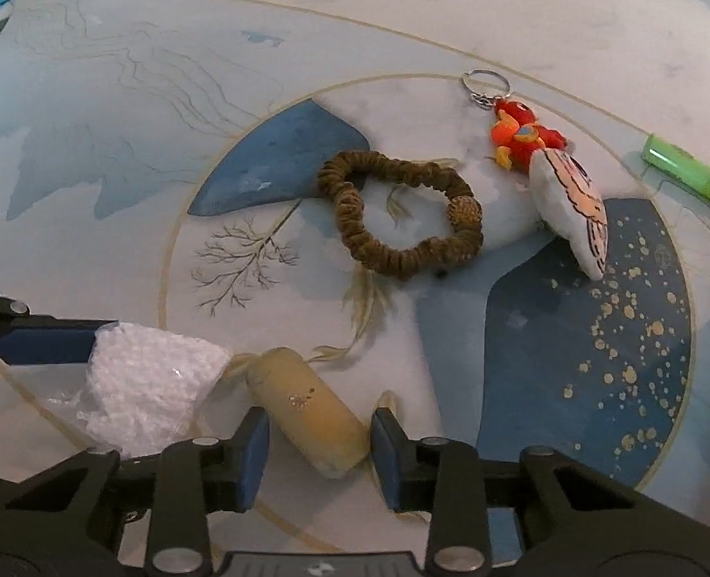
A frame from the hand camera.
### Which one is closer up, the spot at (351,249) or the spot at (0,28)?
the spot at (351,249)

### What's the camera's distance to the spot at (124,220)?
~0.193 m

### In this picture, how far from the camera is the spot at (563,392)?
~0.163 m

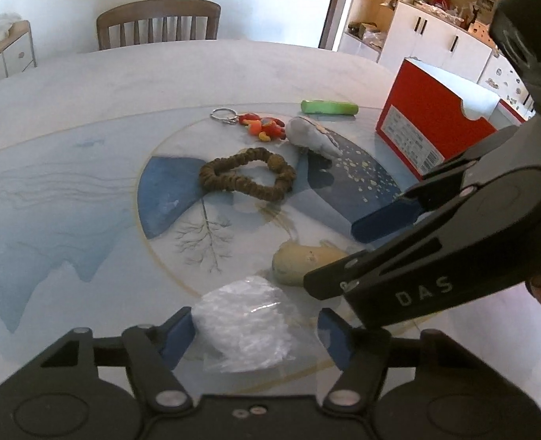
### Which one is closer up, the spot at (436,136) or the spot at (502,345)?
the spot at (502,345)

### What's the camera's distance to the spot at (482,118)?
~0.195 m

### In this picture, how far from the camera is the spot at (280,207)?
~0.216 m

